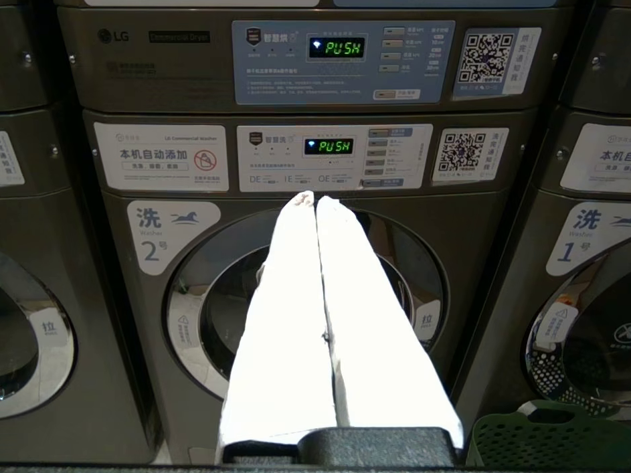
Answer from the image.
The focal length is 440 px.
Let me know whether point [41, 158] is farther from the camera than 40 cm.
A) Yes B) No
A
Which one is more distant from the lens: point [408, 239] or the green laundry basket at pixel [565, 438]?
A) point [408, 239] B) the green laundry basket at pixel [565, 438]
B
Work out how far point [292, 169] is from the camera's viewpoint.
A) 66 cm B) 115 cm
A
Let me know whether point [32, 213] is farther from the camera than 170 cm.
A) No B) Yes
A
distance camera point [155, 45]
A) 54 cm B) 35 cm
A
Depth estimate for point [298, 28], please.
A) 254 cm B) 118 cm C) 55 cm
C
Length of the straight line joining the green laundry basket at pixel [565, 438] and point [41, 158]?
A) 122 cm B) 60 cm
A
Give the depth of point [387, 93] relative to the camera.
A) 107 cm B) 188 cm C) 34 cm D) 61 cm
D
